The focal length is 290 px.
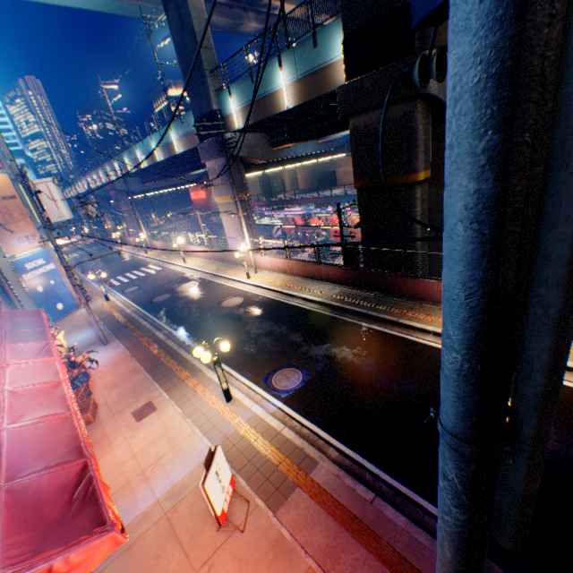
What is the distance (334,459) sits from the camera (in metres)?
6.94

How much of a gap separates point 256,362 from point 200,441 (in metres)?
3.67

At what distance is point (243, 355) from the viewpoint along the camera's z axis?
1165 cm

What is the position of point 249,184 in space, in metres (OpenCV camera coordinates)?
(-8.09, -22.12, 62.38)

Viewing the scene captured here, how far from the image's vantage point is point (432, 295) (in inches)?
475

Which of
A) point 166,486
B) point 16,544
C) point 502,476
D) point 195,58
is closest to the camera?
point 502,476

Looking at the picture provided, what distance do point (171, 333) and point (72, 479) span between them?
1150 cm

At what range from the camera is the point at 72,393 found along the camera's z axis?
221 inches

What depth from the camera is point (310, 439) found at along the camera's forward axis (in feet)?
24.9

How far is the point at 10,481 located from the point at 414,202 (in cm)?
1434

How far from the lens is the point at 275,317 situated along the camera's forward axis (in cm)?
1412

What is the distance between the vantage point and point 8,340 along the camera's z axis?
23.8 ft

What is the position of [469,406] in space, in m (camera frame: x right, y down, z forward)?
(0.60, 0.39, 0.94)

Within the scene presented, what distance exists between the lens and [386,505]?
568 cm

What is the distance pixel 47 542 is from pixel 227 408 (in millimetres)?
6180

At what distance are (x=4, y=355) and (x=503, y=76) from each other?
363 inches

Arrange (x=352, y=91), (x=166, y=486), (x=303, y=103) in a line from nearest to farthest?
1. (x=166, y=486)
2. (x=352, y=91)
3. (x=303, y=103)

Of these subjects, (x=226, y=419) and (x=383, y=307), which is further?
(x=383, y=307)

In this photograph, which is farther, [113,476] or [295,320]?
[295,320]

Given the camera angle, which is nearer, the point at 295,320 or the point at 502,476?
the point at 502,476

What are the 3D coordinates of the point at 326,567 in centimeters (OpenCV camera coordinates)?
(70, 490, 500)

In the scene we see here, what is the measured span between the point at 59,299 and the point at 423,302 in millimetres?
21908

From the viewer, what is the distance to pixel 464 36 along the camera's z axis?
61cm
